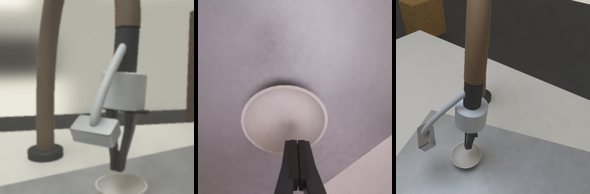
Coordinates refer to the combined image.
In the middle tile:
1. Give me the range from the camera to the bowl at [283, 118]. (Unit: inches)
5.9 inches
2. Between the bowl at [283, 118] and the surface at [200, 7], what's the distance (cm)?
12.8 centimetres
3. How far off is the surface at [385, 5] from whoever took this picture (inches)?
4.4 inches
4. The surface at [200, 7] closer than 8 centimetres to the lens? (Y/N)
N
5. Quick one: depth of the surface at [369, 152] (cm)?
19.9 centimetres
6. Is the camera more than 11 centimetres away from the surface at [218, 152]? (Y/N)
Y
